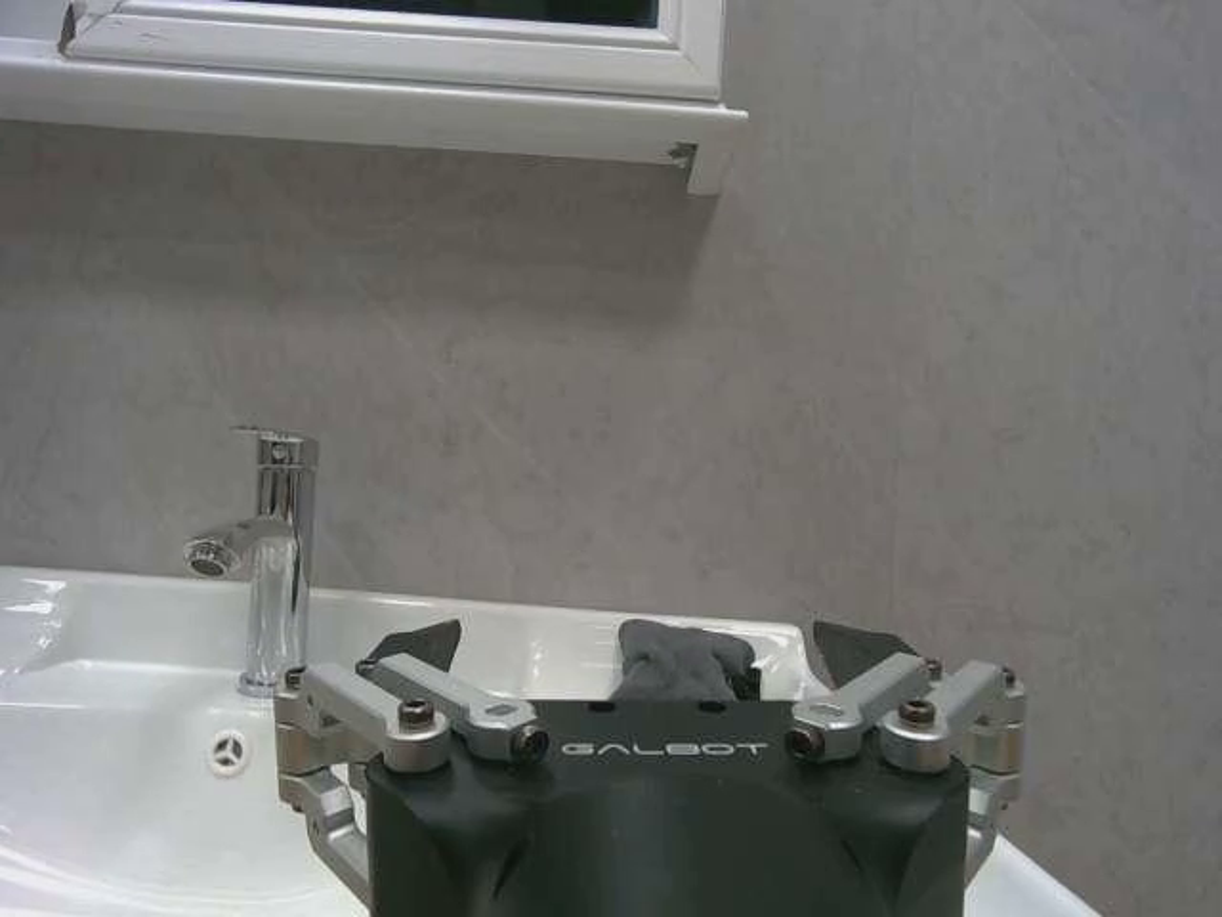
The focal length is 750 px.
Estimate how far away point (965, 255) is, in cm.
64.0
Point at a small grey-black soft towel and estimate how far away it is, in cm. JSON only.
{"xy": [673, 663], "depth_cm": 52.7}
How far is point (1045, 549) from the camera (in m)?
0.63
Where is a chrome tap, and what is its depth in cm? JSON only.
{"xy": [273, 539], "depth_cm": 52.9}
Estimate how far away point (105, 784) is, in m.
0.49
